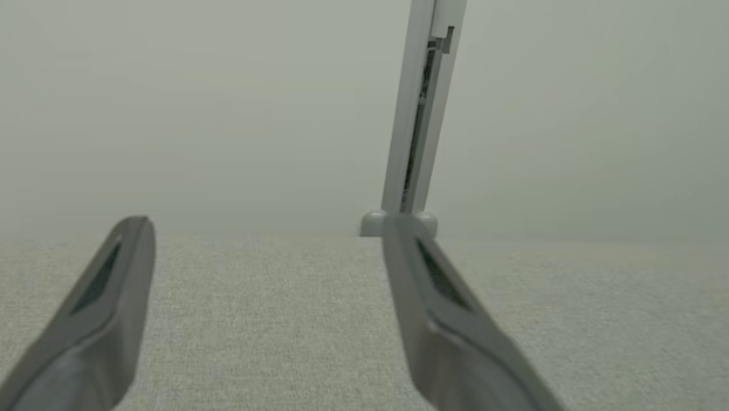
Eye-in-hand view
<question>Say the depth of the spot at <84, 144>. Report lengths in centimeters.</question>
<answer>69</answer>
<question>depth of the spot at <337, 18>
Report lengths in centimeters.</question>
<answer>70</answer>
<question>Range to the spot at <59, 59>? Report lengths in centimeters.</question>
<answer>64</answer>
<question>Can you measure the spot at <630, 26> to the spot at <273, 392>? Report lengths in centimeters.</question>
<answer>71</answer>
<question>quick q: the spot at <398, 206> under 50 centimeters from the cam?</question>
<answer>no</answer>
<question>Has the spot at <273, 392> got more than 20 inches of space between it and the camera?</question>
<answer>no</answer>
